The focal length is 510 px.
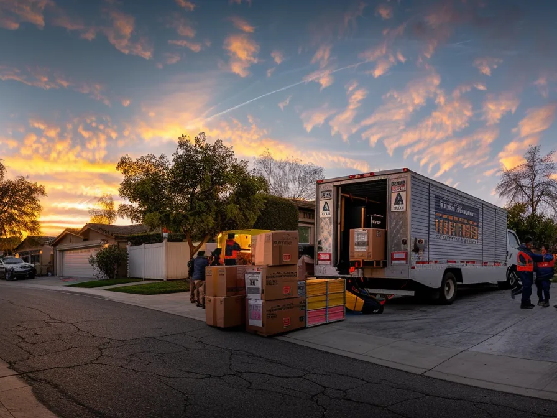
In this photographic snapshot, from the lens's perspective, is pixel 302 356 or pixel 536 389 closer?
pixel 536 389

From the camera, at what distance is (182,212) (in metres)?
21.8

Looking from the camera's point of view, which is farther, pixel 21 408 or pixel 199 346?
pixel 199 346

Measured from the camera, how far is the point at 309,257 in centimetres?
1351

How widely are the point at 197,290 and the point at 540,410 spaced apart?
9630 millimetres

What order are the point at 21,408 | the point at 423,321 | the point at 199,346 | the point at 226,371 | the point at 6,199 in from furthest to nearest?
1. the point at 6,199
2. the point at 423,321
3. the point at 199,346
4. the point at 226,371
5. the point at 21,408

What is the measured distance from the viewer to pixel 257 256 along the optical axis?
30.5 ft

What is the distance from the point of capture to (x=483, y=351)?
753 cm

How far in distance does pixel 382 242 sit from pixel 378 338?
129 inches

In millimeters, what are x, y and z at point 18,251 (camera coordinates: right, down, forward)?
(-28570, 4686, 54841)

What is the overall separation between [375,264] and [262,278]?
334cm

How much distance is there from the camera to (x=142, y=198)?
21904mm

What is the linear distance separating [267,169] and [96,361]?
39.7 metres

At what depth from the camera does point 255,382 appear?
5928 mm

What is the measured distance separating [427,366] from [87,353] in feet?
15.6

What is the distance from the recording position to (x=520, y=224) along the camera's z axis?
113 ft

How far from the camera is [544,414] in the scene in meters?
4.96

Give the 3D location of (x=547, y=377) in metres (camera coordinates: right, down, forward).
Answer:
(3.21, 2.01, 6.18)

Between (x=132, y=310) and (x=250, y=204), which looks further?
(x=250, y=204)

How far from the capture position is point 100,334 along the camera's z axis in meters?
8.70

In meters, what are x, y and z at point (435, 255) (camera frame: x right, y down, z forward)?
(3.65, 1.08, 11.97)

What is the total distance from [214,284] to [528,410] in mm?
5803

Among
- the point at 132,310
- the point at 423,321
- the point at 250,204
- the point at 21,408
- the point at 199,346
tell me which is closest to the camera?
the point at 21,408
